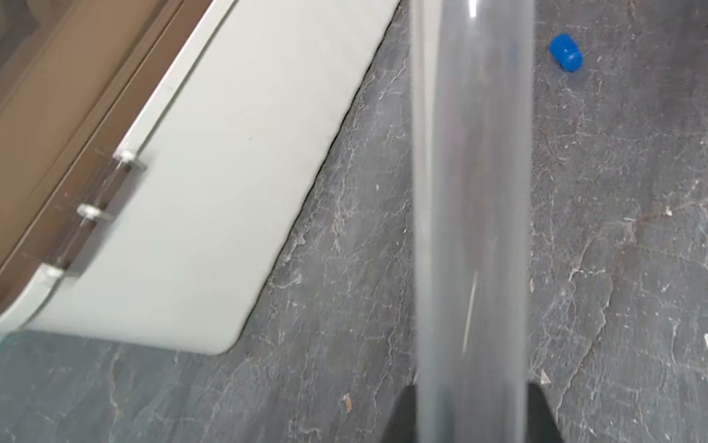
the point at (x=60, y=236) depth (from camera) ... 10.0 in
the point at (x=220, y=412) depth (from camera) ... 13.9 in
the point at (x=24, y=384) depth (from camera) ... 18.9 in
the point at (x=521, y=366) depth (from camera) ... 2.6 in
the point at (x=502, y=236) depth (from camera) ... 2.3 in
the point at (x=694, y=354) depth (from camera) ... 8.1 in
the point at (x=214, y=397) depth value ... 14.2 in
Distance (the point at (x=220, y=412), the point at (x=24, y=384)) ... 8.3 in
